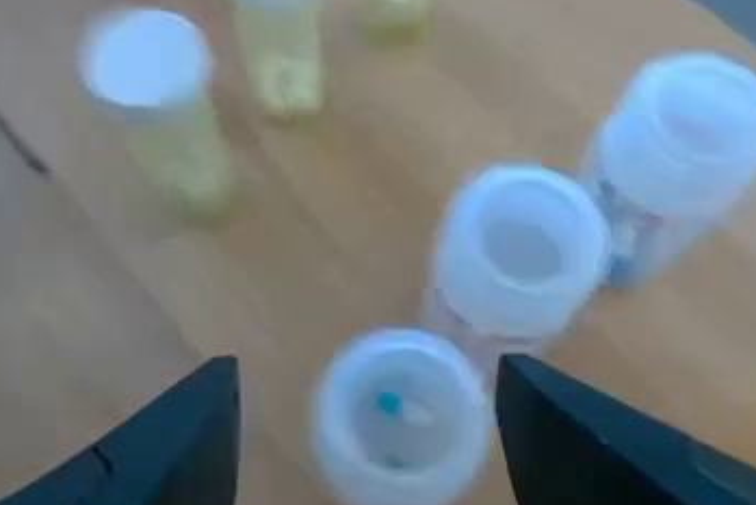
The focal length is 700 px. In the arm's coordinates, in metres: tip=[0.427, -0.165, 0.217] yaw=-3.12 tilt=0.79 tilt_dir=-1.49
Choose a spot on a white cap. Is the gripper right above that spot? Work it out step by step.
White cap: at (401, 410)
Going straight down, the gripper lands at: (376, 411)
Gap right in the image ≈ 0.004 m
Gap up in the image ≈ 0.001 m
Image right, in the arm's axes = (cos(yaw), sin(yaw)) = (cos(-3.12), sin(-3.12)) = (-1.000, -0.022)
Image up, in the arm's axes = (-sin(yaw), cos(yaw)) = (0.022, -1.000)
Move = gap right * image right + gap up * image up = 0.004 * (-1.000, -0.022) + 0.001 * (0.022, -1.000) = (-0.004, -0.001) m
Target = tip + move = (0.427, -0.165) + (-0.004, -0.001) = (0.423, -0.166) m
Length of the move = sqrt((-0.004)^2 + (-0.001)^2) = 0.004 m
Lined up (within 0.02 m)? 0.004 < 0.02, so yes
